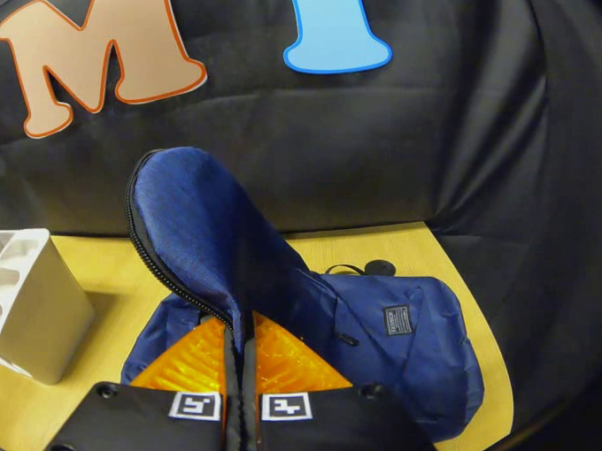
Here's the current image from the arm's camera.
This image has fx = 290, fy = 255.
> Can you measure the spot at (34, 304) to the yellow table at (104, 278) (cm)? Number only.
22.3
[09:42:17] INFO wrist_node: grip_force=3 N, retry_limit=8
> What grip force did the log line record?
3 N
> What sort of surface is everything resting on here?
A yellow, wood-look tabletop
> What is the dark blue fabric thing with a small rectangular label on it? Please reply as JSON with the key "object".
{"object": "bag"}
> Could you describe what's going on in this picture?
A gripper with orange fingers and black-and-white square markers is holding up a zippered flap of a navy blue bag on a light wooden table. A white container with compartments stands at the left edge. Behind the table hangs a black cloth decorated with large letter cutouts, one peach with an orange edge and one light blue.
